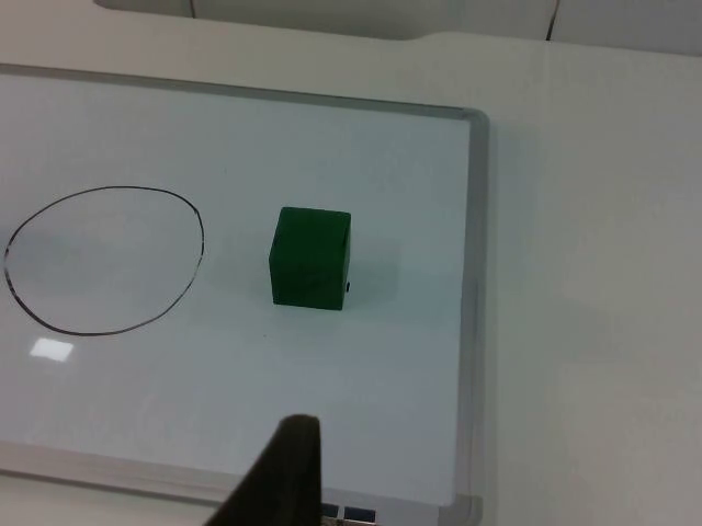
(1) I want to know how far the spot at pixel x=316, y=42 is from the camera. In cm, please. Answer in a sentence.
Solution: Along the camera's viewing axis, the spot at pixel x=316, y=42 is 69.9 cm out.
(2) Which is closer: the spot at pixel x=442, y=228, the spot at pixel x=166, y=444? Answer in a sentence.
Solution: Between the spot at pixel x=442, y=228 and the spot at pixel x=166, y=444, the one that comes first in depth is the spot at pixel x=166, y=444.
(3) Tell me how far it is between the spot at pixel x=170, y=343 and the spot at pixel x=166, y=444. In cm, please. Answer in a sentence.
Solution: Taking depth into account, the spot at pixel x=170, y=343 and the spot at pixel x=166, y=444 are 7.4 cm apart.
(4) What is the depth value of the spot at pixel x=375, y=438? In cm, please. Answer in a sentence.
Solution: In this image, the depth of the spot at pixel x=375, y=438 is roughly 40.4 cm.
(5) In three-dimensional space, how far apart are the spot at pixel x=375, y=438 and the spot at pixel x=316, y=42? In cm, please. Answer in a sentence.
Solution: Taking depth into account, the spot at pixel x=375, y=438 and the spot at pixel x=316, y=42 are 45.7 cm apart.
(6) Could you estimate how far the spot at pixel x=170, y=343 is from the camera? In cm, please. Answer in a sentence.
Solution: The photo places the spot at pixel x=170, y=343 at a depth of 44.8 cm.
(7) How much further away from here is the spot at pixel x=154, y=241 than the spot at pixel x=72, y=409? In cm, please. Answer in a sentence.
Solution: Along the optical axis, the spot at pixel x=154, y=241 is offset behind the spot at pixel x=72, y=409 by 9.1 cm.
